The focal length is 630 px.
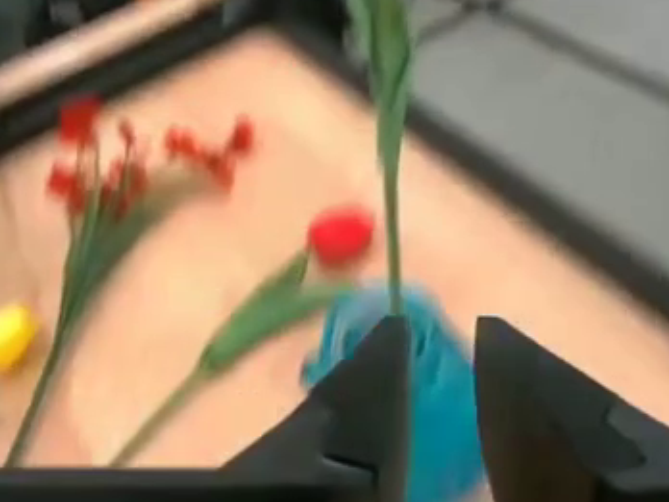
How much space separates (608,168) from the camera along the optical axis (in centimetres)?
154.6

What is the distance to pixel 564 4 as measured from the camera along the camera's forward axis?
6.789ft

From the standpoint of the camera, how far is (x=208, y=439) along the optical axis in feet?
1.175

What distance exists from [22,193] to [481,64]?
169.1 cm

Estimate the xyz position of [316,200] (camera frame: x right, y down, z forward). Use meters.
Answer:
(-0.012, -0.038, 0.464)

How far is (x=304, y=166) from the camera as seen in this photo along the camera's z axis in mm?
494

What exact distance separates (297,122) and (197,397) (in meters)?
0.257

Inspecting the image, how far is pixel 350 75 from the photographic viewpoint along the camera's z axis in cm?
54.6

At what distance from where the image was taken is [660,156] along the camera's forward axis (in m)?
1.528

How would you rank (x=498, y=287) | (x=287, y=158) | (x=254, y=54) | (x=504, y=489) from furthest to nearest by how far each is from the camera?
1. (x=254, y=54)
2. (x=287, y=158)
3. (x=498, y=287)
4. (x=504, y=489)

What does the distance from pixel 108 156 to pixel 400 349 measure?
1.731ft

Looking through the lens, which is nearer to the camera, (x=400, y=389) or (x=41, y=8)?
(x=400, y=389)

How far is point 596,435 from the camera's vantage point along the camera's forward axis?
0.063 metres

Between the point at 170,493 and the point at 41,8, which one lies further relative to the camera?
the point at 41,8

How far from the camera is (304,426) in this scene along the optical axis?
2.63 inches

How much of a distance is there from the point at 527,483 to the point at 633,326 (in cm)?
29.7

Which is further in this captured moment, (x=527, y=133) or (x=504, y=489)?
(x=527, y=133)

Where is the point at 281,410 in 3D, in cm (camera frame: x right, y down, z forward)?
(-2.9, 9.0, 35.8)

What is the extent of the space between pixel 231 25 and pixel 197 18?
0.055 metres

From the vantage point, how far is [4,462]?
383 millimetres

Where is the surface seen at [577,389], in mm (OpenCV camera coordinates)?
(30, 17, 75)

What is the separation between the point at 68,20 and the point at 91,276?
1.492 m

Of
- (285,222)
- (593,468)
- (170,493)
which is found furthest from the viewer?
(285,222)
